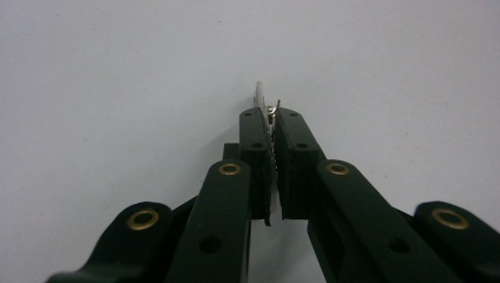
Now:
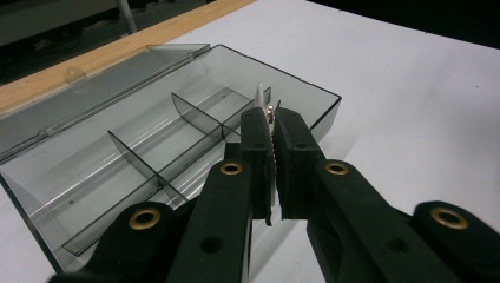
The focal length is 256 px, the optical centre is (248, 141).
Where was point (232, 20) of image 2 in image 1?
out of view
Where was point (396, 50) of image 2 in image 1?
out of view
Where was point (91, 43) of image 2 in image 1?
out of view
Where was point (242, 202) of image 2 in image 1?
on the gripper
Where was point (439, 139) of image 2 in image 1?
out of view
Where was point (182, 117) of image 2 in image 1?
out of view
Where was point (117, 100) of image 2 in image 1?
out of view
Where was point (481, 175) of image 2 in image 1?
out of view
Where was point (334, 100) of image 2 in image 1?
out of view
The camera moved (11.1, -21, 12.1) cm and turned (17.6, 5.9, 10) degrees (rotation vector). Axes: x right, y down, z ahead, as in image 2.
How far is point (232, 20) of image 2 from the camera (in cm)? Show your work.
Match in image 1: out of view, so can't triangulate
Depth by eye ~ 37.8 cm
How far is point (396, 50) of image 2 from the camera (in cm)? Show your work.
Match in image 1: out of view, so can't triangulate
Depth by eye ~ 31.3 cm
